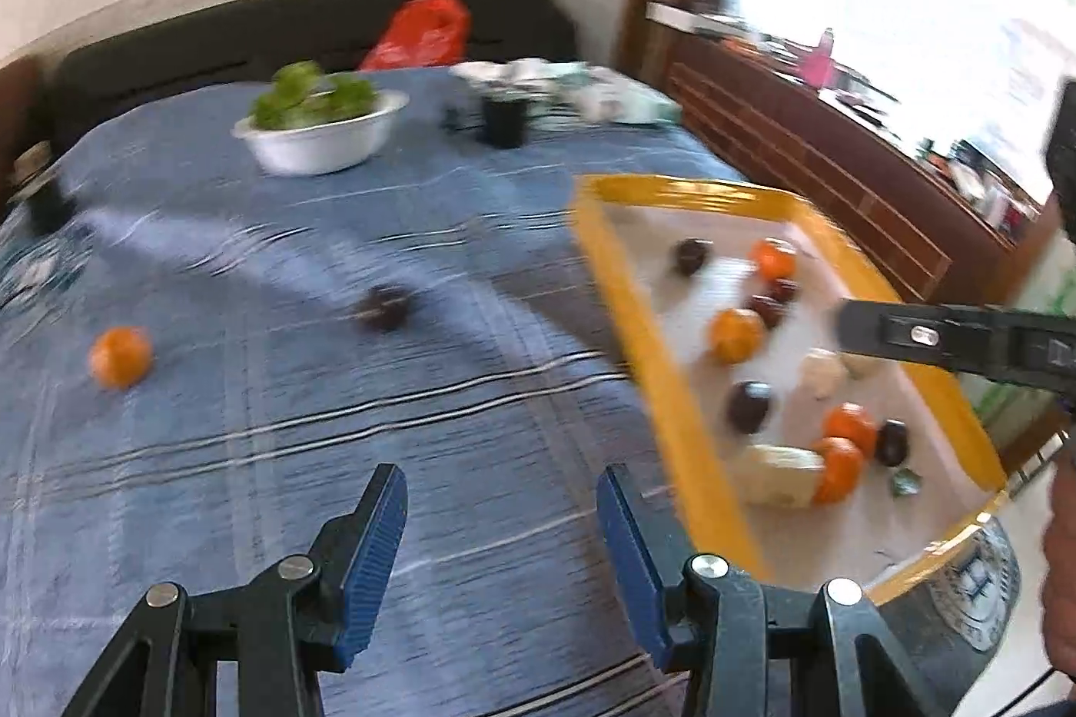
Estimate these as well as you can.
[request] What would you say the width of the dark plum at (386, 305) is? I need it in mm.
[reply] 37 mm.
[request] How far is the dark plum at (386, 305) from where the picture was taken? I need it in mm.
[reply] 257 mm.
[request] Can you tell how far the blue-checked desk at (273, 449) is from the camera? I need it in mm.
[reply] 208 mm.
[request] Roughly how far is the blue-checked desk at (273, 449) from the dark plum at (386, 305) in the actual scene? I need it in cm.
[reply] 10.0 cm.
